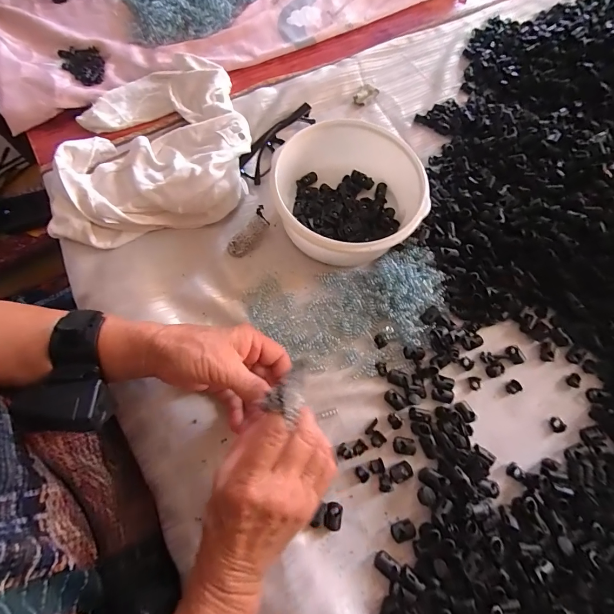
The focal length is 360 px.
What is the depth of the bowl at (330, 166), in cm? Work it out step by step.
Edges: (271, 190), (429, 190)
Physical size ≈ 17.5 cm
Apparent size = 429 − 271 = 158 px
Depth = focal length × physical size ÷ apparent size = 360 × 17.5 ÷ 158 = 39.9 cm
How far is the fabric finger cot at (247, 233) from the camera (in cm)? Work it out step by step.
Edges: (263, 207), (226, 253)
Physical size ≈ 6.8 cm
Apparent size = √((263 − 226)² + (253 − 207)²) = 59 px
Depth = focal length × physical size ÷ apparent size = 360 × 6.8 ÷ 59 = 41.5 cm
